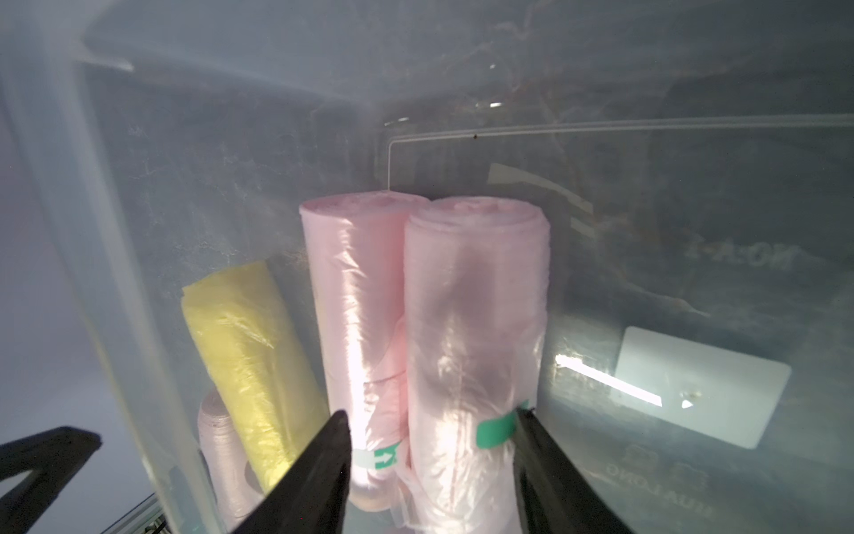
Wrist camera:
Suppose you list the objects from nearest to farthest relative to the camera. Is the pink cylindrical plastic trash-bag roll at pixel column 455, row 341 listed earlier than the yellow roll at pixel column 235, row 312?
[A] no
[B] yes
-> B
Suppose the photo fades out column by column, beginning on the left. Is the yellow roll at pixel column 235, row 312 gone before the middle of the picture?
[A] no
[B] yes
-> B
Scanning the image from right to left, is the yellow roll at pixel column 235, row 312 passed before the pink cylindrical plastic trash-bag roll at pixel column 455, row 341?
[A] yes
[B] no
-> B
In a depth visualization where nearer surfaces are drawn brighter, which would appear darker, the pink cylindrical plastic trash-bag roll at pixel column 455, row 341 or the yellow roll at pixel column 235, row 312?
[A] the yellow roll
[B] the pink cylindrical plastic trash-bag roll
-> A
